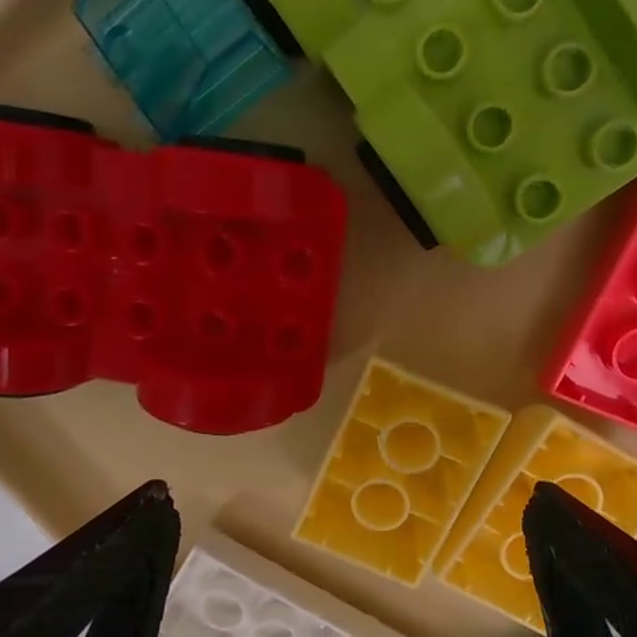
- To widen the gap between the yellow block near column 416, row 443 and the red block near column 173, row 271 by moving only the yellow block near column 416, row 443, should it be shoved right or left in the image?
- right
- To back away from the yellow block near column 416, row 443, should the gripper move toward the left or right side of the image?
- left
- Say someone nudges the red block near column 173, row 271 straight away from the middle of the picture. Would it slide left or right?
- left
